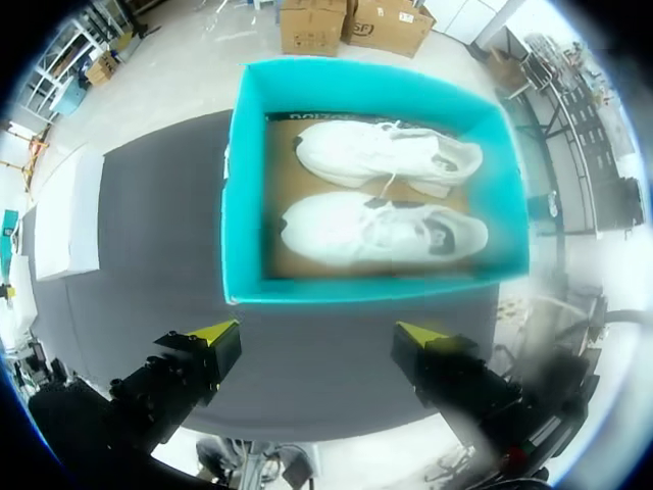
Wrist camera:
Is the shoes at column 384, row 233 nearer to the camera than the spot at pixel column 180, row 261, or the other way round?
the shoes at column 384, row 233
the depth at the spot at pixel column 231, row 200 (cm)?
approximately 19.0 cm
Between the spot at pixel column 379, row 298 and the spot at pixel column 182, row 98, which is at greater depth?
the spot at pixel column 182, row 98
